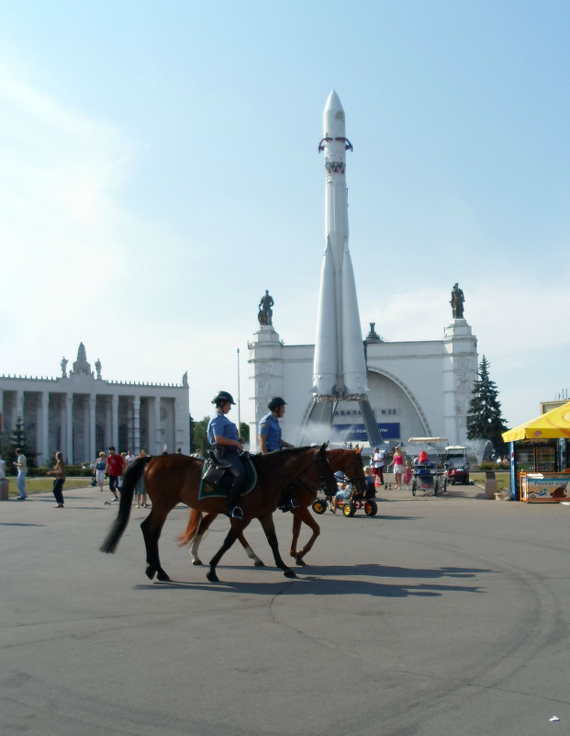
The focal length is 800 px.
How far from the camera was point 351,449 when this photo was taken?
10.9m

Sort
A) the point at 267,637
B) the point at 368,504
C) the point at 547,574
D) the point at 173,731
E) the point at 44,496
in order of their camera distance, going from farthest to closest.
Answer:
the point at 44,496 > the point at 368,504 > the point at 547,574 > the point at 267,637 > the point at 173,731

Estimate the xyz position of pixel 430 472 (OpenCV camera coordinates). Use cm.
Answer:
(506, 363, 2762)

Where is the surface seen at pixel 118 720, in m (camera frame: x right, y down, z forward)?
(-0.94, 2.00, 4.52)

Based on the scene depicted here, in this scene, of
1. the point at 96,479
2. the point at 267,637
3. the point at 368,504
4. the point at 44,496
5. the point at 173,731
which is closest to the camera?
the point at 173,731

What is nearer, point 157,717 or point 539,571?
point 157,717

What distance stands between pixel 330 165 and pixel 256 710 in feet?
189

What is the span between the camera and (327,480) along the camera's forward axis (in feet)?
33.3

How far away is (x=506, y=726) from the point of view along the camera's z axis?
4367 mm

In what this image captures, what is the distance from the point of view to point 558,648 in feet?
19.4

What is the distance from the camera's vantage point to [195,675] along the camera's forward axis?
5.33 metres

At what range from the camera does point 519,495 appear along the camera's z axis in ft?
78.2

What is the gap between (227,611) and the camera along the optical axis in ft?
24.5

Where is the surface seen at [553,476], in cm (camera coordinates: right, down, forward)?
(769, 311, 2288)

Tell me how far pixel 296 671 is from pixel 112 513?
618 inches

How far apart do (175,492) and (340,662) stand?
4403 millimetres

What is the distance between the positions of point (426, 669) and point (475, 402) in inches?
2873

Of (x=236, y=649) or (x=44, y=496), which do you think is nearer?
(x=236, y=649)

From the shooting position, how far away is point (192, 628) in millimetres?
6727

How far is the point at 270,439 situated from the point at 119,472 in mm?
15473

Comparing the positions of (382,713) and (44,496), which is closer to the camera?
(382,713)

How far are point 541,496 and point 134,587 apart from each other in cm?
1635

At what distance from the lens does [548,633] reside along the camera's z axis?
6.36 m
